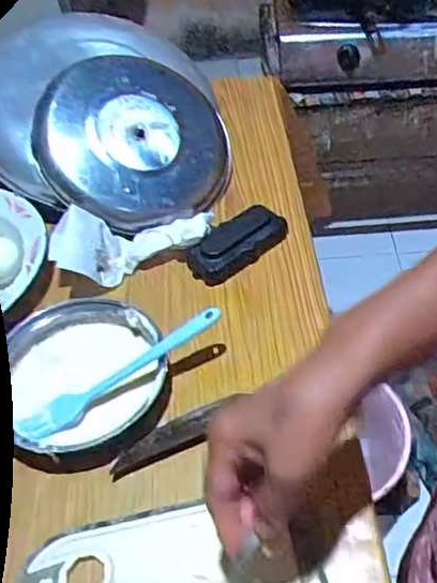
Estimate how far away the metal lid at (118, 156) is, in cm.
65.5
